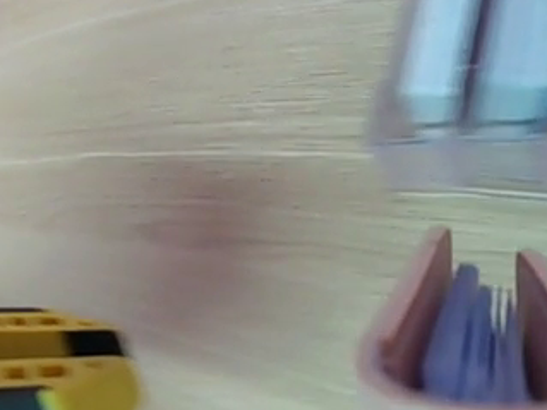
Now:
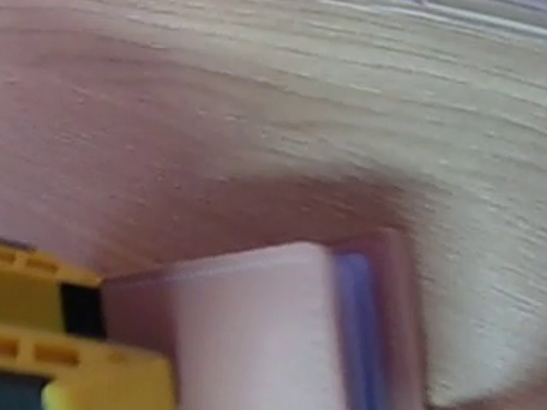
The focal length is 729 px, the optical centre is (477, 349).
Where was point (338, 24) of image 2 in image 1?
[416, 207]
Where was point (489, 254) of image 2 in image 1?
hidden
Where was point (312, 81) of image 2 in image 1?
[404, 245]
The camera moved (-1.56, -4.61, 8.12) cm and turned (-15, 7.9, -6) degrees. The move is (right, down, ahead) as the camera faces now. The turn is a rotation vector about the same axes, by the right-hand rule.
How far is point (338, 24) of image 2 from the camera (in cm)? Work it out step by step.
Same point in image 1: (416, 207)
Lens distortion: too large to triangulate
Depth ≈ 15.2 cm
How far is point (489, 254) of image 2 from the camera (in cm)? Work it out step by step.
Same point in image 1: hidden, so can't triangulate
Depth ≈ 15.0 cm
